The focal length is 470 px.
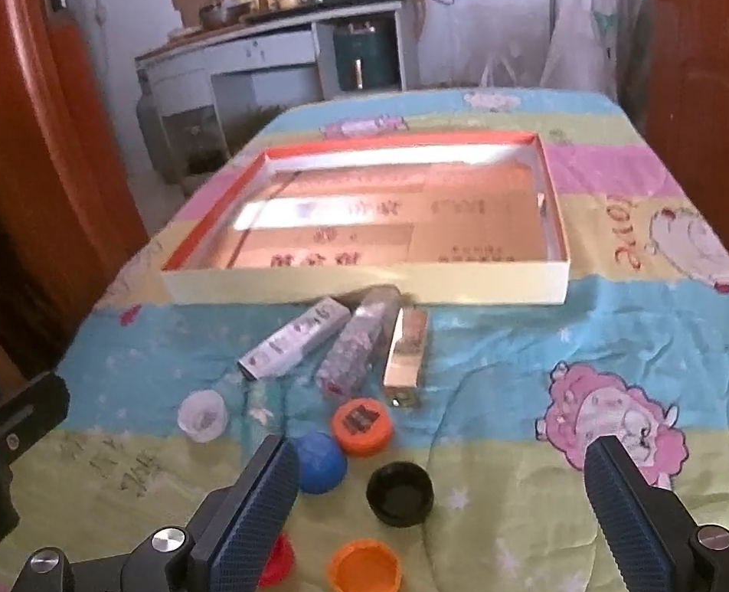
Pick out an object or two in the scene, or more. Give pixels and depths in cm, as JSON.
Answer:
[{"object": "black cap", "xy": [401, 494], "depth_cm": 20.7}, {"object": "desk", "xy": [723, 329], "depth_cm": 24.0}, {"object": "shallow box", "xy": [371, 276], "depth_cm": 30.6}]

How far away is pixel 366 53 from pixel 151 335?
5.629ft

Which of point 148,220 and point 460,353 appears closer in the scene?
point 460,353

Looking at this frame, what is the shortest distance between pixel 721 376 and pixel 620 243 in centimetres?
14.4

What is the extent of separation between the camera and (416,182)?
437 millimetres

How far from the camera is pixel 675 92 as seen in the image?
0.803 m

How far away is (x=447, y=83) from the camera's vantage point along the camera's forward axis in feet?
6.711

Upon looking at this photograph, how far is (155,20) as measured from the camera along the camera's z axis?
2.140 metres

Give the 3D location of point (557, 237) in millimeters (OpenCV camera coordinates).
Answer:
(135, -43, 315)

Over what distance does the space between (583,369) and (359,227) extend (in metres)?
0.217

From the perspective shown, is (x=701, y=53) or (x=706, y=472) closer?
(x=706, y=472)

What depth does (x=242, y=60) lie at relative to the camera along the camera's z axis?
1729mm

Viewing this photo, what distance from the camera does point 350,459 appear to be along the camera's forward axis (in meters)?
0.230

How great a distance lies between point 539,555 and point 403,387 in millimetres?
109

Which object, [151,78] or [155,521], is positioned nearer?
[155,521]

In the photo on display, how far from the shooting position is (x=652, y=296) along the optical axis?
0.278 meters

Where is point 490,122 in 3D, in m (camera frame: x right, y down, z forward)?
(0.155, -0.226, 0.566)

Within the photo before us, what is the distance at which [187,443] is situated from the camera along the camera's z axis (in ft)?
0.841
